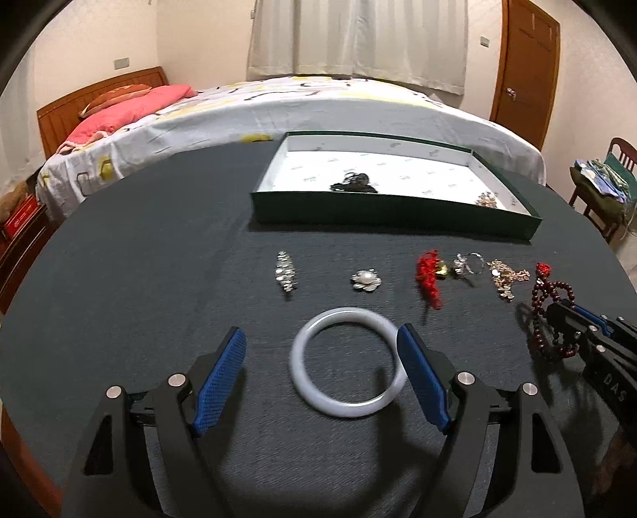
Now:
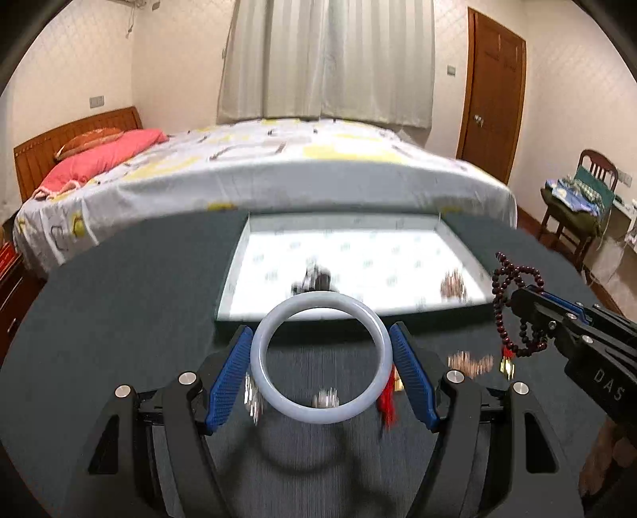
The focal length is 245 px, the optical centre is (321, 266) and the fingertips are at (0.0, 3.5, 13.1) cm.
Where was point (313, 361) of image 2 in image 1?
[352, 244]
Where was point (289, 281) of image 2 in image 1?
[328, 183]
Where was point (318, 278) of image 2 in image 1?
[357, 179]
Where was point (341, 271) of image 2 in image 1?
[378, 180]
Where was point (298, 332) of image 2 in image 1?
[337, 221]
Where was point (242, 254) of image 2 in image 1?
[279, 164]
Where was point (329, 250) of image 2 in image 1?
[367, 165]
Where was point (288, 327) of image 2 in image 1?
[327, 216]
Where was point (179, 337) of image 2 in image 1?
[213, 228]
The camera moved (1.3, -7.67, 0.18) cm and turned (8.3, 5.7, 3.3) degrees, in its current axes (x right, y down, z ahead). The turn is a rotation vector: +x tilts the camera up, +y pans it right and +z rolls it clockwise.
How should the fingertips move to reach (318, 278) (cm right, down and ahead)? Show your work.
Match in image 1: (357, 179)
Lens distortion: too large to triangulate
Depth ~ 28.2 cm
Right of the camera = (x - centre x) * depth / focal length = (318 - 321) * 28.2 / 245 = -0.3 cm
Down from the camera = (y - centre y) * depth / focal length = (278 - 266) * 28.2 / 245 = 1.4 cm
Offset = (right, down, depth) - fingertips = (-0.3, 1.4, 28.2) - (0.0, 3.5, 13.1) = (-0.3, -2.1, 15.1) cm
Would the fingertips close on that exact spot? no
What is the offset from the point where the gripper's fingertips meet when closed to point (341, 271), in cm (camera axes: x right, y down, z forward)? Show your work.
Match in image 1: (378, 180)
Lens distortion: too large to triangulate
Depth ~ 31.4 cm
Right of the camera = (x - centre x) * depth / focal length = (341 - 321) * 31.4 / 245 = 2.6 cm
Down from the camera = (y - centre y) * depth / focal length = (271 - 266) * 31.4 / 245 = 0.6 cm
Offset = (right, down, depth) - fingertips = (2.6, 0.6, 31.4) - (0.0, 3.5, 13.1) = (2.6, -2.9, 18.3) cm
Would the fingertips close on that exact spot? no
